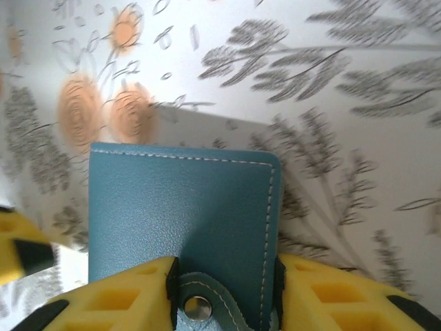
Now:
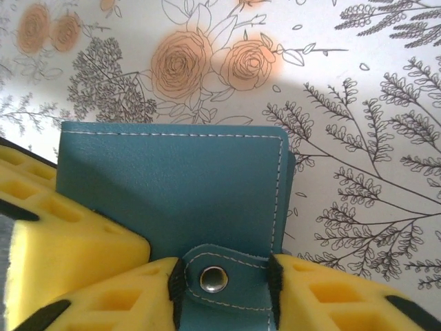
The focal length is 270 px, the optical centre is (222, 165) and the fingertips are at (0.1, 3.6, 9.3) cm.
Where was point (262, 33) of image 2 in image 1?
[138, 83]
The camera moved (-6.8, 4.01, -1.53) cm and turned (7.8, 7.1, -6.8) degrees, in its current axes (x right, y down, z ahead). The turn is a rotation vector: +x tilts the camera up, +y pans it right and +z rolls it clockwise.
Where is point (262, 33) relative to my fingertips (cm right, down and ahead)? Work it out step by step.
In image 1: (138, 83)
Lens distortion: small
Without the rotation = (138, 83) rotated by (-7.8, -7.1, 6.8) degrees = (112, 108)
Shift in x = 112 − 262 = -150 px
Pixels from centre = 112 − 222 = -110 px
Depth = (focal length × move right − pixels from centre × move ahead) / shift = (270 × (-6.8) − (-110) × (-1.53)) / (-150) = (-1836 − 168.3) / (-150) = -2004.3 / (-150) = 13.4 cm
Right of the camera = (x − centre x) × depth / focal length = (262 − 222) × 13.4 / 270 = 2.0 cm
Down from the camera = (y − centre y) × depth / focal length = (33 − 165) × 13.4 / 270 = -6.6 cm
From the fingertips = (right, down, depth) − fingertips = (2.0, -6.6, 13.4) − (0.1, 3.6, 9.3) = (1.9, -10.2, 4.1) cm
If I closed now, would that point be between the fingertips? no
